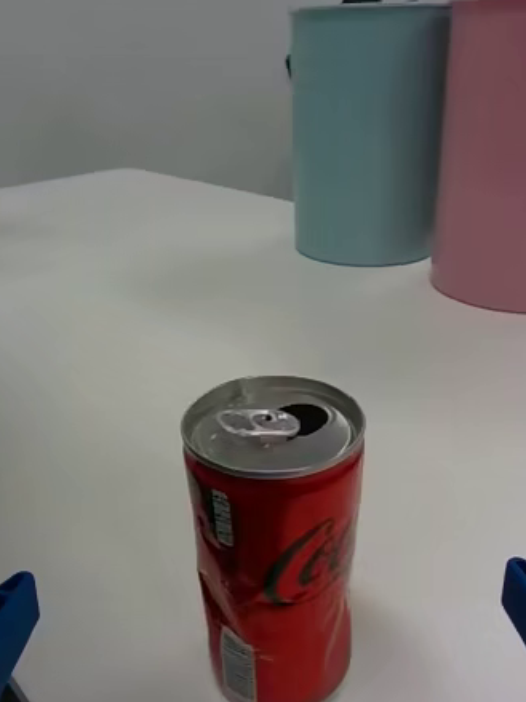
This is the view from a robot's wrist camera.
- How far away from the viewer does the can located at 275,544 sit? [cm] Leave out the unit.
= 16.5
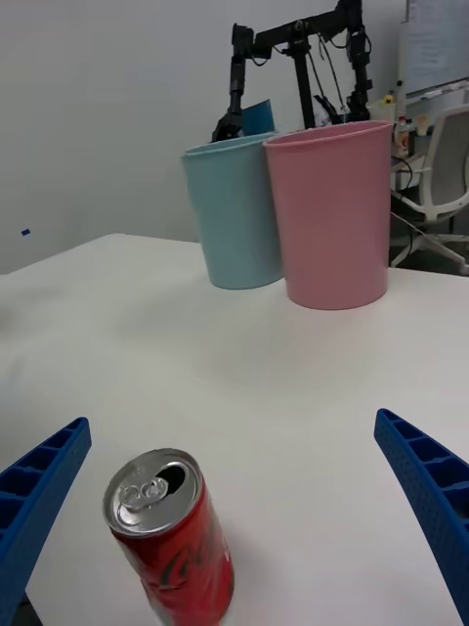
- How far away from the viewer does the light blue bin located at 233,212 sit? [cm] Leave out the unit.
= 58.2
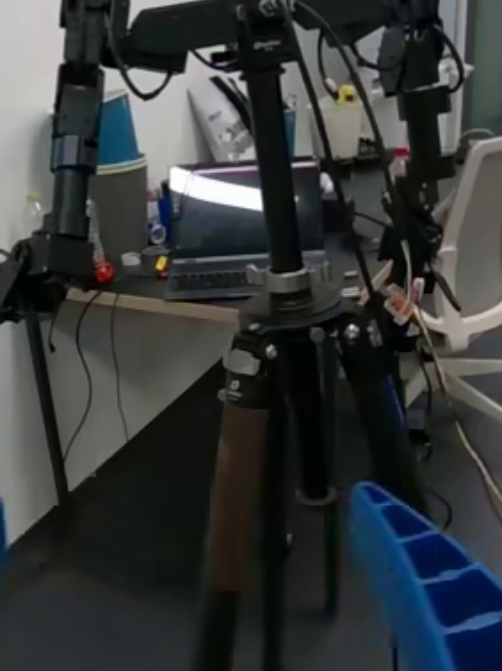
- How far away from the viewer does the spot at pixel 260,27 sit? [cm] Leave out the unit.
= 56.6
